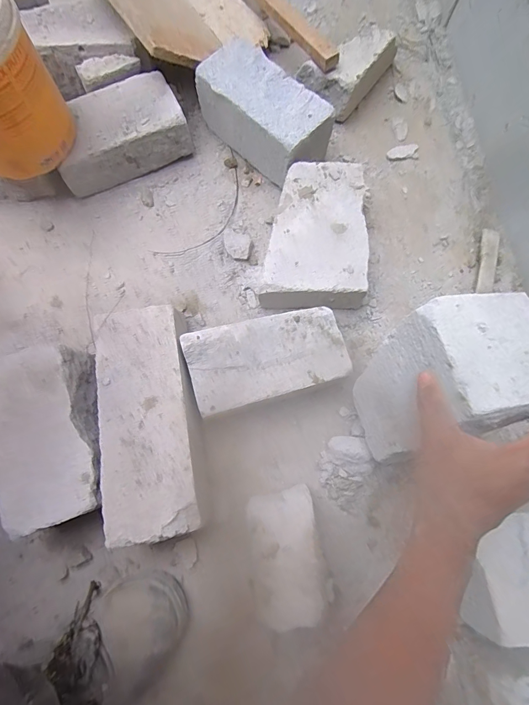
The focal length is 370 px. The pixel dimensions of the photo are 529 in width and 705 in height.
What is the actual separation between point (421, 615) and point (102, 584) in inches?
15.32

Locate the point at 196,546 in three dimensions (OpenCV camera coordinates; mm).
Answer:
(-87, 247, 467)

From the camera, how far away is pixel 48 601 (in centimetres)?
45.1

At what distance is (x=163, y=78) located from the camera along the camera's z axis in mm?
577

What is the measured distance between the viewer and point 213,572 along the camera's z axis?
1.494 ft

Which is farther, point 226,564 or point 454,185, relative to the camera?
point 454,185

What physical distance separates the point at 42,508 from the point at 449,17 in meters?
1.02

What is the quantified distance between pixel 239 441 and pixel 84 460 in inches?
7.46

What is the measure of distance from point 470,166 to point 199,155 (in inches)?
18.49

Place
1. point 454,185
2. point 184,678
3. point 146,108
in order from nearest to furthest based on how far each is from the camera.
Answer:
1. point 184,678
2. point 146,108
3. point 454,185

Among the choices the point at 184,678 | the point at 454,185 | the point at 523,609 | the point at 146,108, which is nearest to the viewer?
the point at 523,609

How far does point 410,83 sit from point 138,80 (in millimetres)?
490

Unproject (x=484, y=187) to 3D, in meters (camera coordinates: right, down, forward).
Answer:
(0.374, -0.280, 0.623)

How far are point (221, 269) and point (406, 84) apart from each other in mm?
510

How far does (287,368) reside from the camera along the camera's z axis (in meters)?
0.45

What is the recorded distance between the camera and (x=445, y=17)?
696mm

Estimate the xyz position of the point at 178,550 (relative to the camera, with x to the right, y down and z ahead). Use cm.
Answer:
(-11.1, 25.3, 46.9)

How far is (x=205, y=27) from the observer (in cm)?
65.0

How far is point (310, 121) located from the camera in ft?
1.72

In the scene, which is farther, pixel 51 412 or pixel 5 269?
pixel 5 269

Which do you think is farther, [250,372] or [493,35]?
[493,35]

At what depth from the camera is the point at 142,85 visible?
1.845 ft

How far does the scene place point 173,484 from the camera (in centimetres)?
39.3
